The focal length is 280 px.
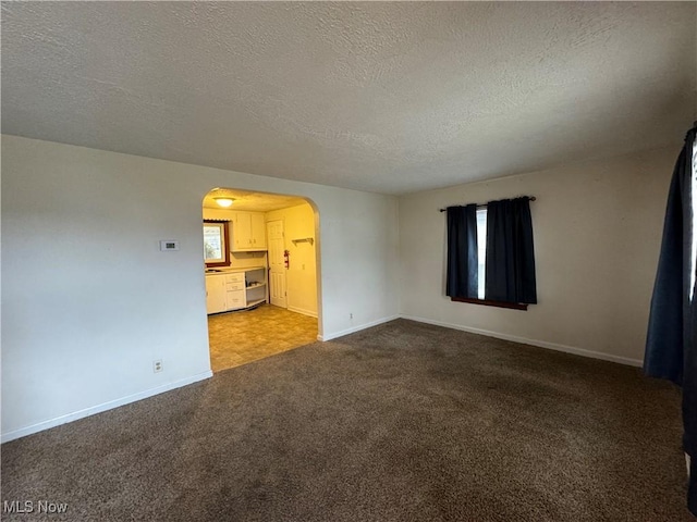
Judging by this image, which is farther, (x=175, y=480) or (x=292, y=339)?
(x=292, y=339)

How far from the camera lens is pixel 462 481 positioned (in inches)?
65.0

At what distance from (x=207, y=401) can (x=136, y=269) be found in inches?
56.2

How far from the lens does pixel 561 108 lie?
1924 mm

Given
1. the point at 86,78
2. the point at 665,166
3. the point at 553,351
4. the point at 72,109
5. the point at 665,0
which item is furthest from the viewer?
the point at 553,351

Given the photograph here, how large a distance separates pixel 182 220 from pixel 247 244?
379cm

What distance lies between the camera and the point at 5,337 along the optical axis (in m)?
2.13

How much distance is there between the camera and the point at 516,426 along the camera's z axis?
2.12 m

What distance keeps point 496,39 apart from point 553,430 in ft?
8.38

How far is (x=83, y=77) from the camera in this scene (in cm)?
147

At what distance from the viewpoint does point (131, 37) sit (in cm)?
120

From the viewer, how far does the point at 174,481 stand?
1.70m

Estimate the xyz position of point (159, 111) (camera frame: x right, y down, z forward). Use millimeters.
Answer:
(-1246, -988, 1843)

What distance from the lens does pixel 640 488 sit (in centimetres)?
157

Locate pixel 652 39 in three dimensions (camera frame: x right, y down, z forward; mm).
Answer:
(1409, -1026, 1293)

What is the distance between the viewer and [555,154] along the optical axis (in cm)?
298

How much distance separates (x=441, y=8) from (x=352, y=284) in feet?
12.4

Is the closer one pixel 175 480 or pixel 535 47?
pixel 535 47

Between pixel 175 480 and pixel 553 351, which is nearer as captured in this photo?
pixel 175 480

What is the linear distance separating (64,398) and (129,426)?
65 centimetres

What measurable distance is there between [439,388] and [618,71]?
265 centimetres

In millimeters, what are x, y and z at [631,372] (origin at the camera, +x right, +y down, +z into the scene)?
(2963, 1171, 2930)

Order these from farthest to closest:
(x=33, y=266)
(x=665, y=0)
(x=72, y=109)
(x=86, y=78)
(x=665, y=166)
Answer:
(x=665, y=166), (x=33, y=266), (x=72, y=109), (x=86, y=78), (x=665, y=0)
